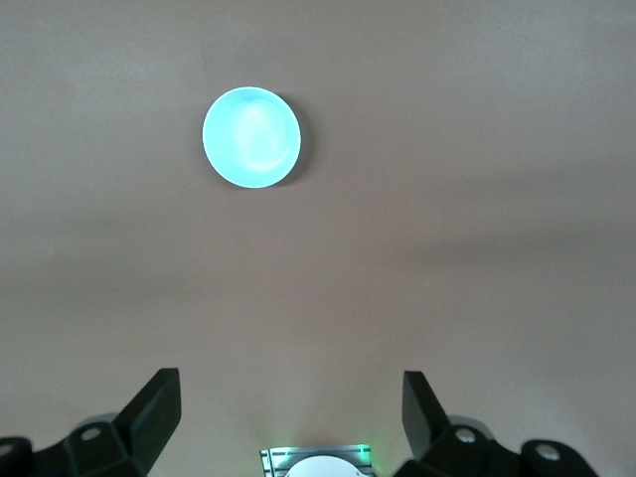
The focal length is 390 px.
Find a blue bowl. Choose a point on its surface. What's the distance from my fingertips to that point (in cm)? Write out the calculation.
Where the fingertips would meet: pixel (295, 380), depth ≈ 16.4 cm
Blue bowl: pixel (250, 126), depth ≈ 49.9 cm
Forward = object depth − fingertip depth = 49.9 − 16.4 = 33.5 cm
Right of the fingertips ≈ -8.0 cm
Down from the fingertips ≈ -20.7 cm
Total distance = √(forward² + right² + down²) = √(33.5² + (-8.0)² + (-20.7)²) = 40.2 cm
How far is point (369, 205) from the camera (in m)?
0.533
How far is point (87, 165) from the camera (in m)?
0.526
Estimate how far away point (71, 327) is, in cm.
61.2
